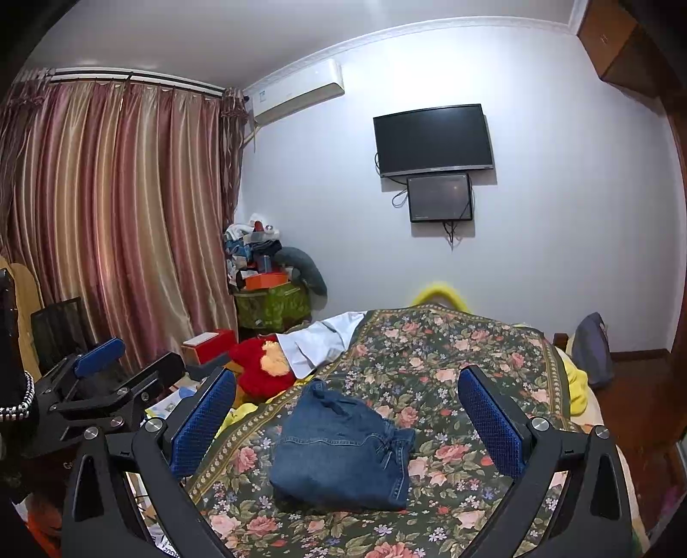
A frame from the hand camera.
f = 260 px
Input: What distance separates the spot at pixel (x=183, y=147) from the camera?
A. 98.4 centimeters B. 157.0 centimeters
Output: B.
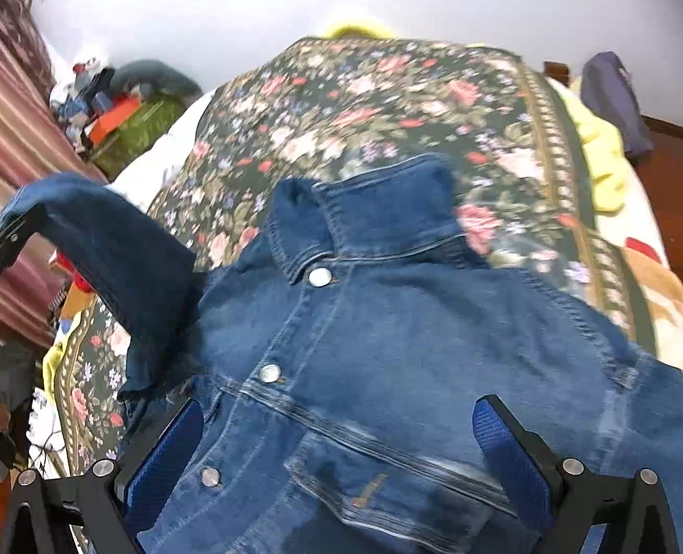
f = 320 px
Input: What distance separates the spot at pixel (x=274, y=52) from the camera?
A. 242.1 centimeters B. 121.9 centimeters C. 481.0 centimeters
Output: B.
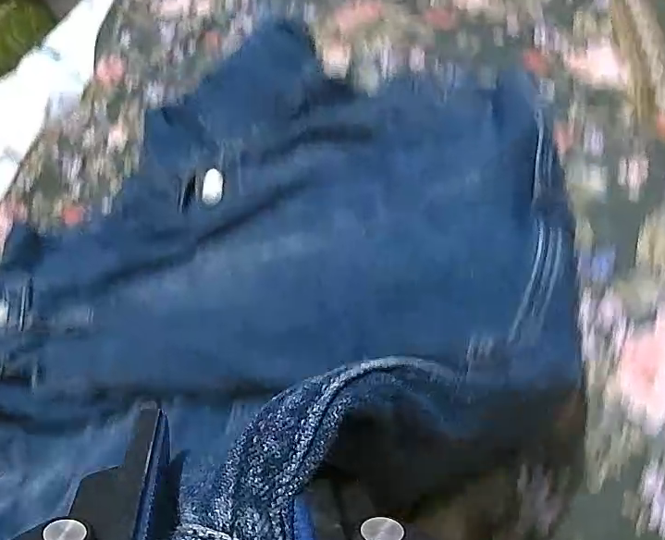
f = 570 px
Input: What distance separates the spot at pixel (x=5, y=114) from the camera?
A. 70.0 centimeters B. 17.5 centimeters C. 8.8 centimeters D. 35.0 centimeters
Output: A.
